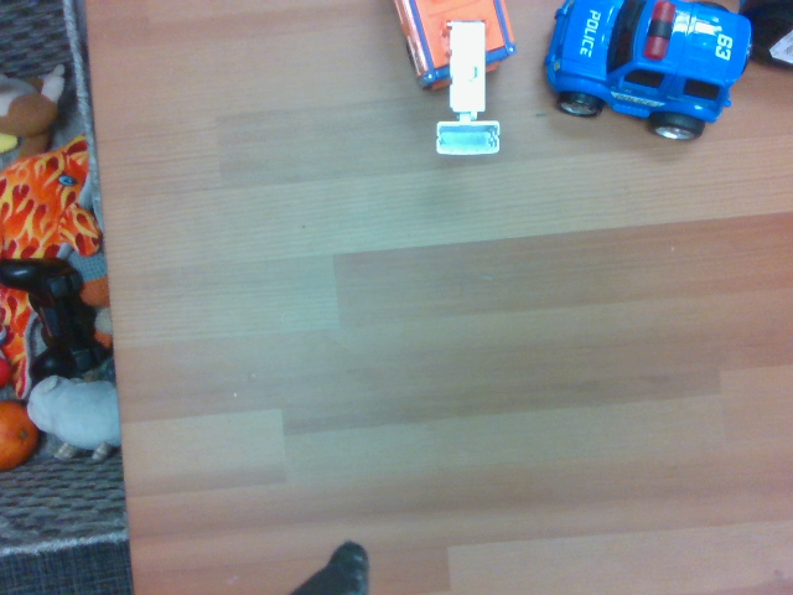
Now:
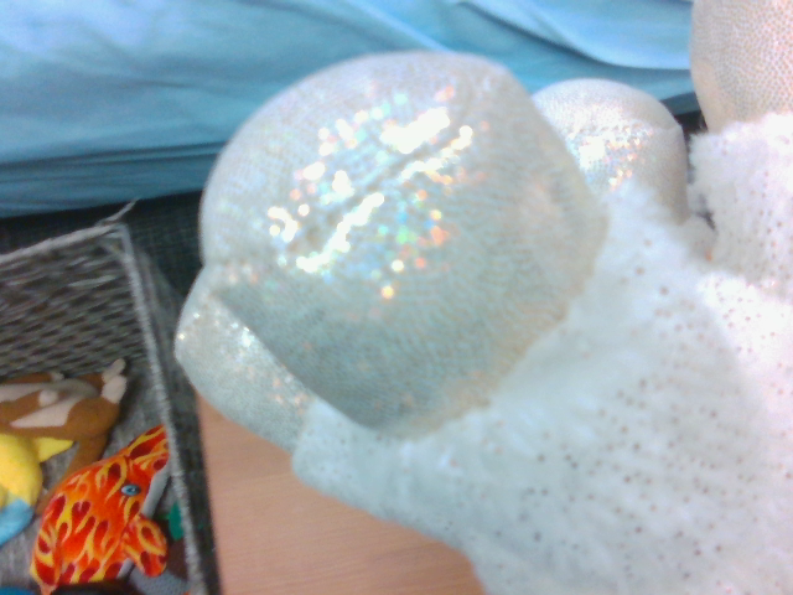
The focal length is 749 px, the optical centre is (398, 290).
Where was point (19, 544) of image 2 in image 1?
out of view
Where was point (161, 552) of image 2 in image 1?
[94, 235]
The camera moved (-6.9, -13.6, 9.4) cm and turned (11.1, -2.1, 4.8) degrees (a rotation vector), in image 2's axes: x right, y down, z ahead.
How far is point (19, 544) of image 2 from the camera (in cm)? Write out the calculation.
Match in image 1: out of view, so can't triangulate
Estimated depth ≈ 83.4 cm
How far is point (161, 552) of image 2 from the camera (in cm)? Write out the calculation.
Match in image 1: (94, 235)
Lens distortion: small
Without the rotation = (94, 235) rotated by (-11.1, 2.1, -4.8) degrees = (126, 405)
Shift in y = 405 - 552 = -147 px
Pixels from centre = 405 - 290 = 115 px
Depth = (focal length * move down - pixels from centre * move ahead) / shift = (749 * (-13.6) - 115 * 9.4) / (-147) = (-10186.4 - 1081) / (-147) = -11267.4 / (-147) = 76.6 cm
